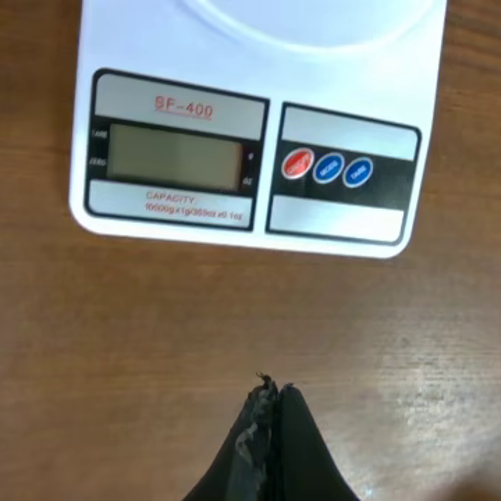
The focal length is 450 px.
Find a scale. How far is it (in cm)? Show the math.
Position in the image: (253, 109)
Edges: (76, 104), (430, 130)
Size in the image = sqrt((430 - 76)^2 + (130 - 104)^2) = 355 px
Physical size ≈ 15.1 cm
Depth = focal length * physical size / size in the image = 450 * 15.1 / 355 = 19.1 cm
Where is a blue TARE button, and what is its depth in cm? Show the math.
Position in the image: (329, 167)
Edges: (315, 180), (341, 155)
Size in the image = sqrt((341 - 315)^2 + (180 - 155)^2) = 36 px
Physical size ≈ 1.6 cm
Depth = focal length * physical size / size in the image = 450 * 1.6 / 36 = 20.0 cm
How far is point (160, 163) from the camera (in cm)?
18.0
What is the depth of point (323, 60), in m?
0.188
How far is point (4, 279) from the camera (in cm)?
18.3
